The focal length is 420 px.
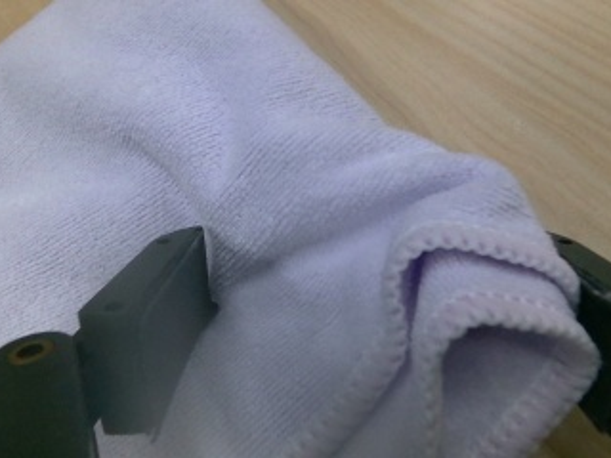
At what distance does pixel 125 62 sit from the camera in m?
0.15

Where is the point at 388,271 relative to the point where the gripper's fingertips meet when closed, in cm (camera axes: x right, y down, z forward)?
(0.2, 0.1, -3.8)

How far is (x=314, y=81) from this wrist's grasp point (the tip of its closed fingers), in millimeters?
51

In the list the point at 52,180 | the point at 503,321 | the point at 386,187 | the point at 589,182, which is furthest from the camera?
the point at 52,180

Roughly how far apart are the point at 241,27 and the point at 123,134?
0.05 meters

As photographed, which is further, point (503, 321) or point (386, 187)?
point (386, 187)

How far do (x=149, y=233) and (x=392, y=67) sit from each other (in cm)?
9.6

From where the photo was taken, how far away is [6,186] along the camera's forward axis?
0.14 meters

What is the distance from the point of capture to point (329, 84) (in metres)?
0.12

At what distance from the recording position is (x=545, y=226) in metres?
0.11

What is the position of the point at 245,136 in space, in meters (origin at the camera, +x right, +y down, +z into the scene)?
(-0.015, -0.024, 0.108)

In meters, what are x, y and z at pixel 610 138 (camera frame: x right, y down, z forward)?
(0.085, -0.025, 0.112)

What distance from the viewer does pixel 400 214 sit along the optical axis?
84mm

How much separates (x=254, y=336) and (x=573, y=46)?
131 millimetres

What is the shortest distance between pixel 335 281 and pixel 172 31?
0.12m

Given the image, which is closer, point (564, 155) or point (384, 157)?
point (384, 157)

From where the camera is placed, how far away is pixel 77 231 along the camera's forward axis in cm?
11.8

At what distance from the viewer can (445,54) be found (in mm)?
138

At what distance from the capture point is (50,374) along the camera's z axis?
5.9cm

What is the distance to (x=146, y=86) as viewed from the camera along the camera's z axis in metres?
0.14

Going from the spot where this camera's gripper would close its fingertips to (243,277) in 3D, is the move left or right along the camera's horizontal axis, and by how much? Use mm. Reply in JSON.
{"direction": "left", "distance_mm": 28}

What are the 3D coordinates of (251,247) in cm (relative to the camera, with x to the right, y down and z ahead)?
(-1.2, 0.4, 9.7)

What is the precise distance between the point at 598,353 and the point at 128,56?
164 mm

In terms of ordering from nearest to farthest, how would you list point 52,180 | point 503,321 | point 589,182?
point 503,321 < point 589,182 < point 52,180

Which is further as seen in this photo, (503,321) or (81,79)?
(81,79)

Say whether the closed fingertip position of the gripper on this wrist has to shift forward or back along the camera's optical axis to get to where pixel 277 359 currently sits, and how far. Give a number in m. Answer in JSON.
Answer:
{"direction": "back", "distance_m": 0.022}

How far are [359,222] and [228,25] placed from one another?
0.301 feet
